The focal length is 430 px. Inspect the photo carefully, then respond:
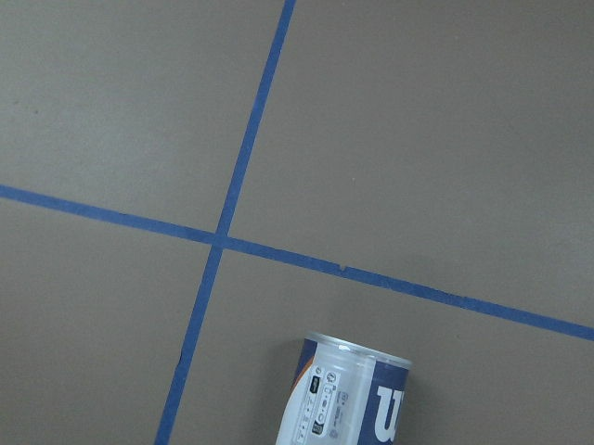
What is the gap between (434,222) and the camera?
1.202 feet

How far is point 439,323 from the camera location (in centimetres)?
34.6

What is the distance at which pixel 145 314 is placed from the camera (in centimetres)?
33.9

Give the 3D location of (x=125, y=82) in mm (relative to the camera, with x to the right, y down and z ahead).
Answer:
(-154, -128, 387)

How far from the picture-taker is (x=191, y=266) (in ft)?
1.146

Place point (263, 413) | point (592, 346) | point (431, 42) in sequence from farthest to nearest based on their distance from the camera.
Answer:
point (431, 42) > point (592, 346) > point (263, 413)

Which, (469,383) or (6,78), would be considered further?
(6,78)

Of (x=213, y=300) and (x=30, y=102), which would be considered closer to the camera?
(x=213, y=300)

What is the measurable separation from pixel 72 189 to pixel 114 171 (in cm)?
3.7

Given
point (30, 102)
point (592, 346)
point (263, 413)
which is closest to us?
point (263, 413)

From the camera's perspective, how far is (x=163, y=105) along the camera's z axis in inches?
15.08

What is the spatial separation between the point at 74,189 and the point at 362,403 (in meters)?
0.283

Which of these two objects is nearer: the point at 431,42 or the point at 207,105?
the point at 207,105

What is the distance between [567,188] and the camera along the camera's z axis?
37.8 cm

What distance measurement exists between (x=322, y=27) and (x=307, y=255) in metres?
0.220

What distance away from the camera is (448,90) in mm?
398

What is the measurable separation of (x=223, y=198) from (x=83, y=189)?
11.8 centimetres

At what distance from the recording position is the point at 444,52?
40.8cm

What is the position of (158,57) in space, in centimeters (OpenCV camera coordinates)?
(-12.7, -15.3, 39.4)

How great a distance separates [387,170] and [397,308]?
0.119m

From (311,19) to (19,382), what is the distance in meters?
0.395

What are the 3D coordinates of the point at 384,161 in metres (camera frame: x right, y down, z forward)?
(0.077, -0.055, 0.378)

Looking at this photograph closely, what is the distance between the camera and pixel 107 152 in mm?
370
